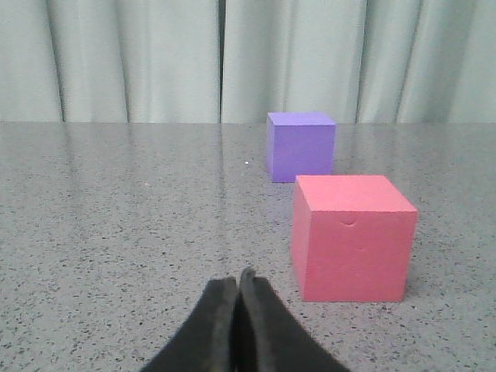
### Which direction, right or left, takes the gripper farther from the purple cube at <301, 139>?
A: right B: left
B

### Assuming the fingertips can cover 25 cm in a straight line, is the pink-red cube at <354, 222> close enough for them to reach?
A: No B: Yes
B

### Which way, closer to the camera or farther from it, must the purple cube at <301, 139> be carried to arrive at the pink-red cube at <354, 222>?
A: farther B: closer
B

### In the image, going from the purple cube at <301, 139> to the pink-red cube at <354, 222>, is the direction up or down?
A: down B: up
A

